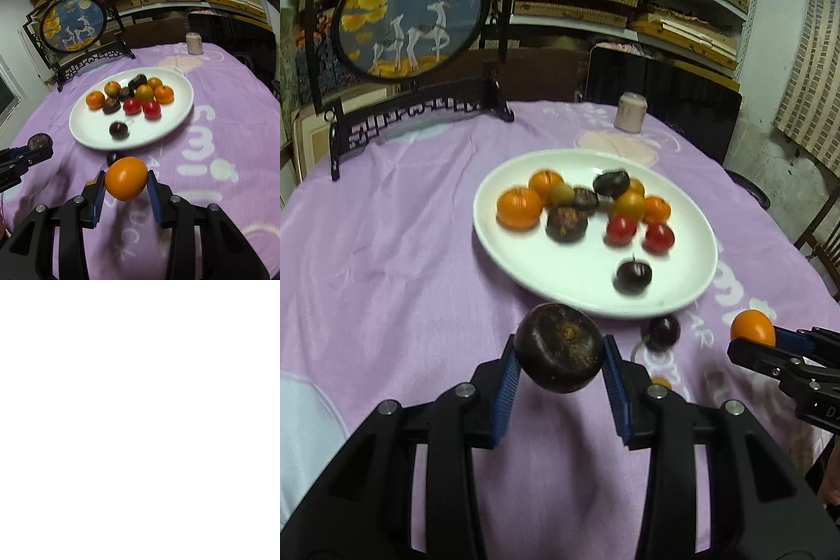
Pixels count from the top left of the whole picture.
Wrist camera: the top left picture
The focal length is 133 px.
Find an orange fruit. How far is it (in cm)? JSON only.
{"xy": [126, 181], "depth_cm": 9.7}
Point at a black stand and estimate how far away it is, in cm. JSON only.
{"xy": [78, 32], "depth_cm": 40.7}
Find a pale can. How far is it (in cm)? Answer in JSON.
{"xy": [194, 43], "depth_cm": 34.9}
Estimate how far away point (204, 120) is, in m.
0.19
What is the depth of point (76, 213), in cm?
6.3
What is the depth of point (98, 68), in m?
0.55
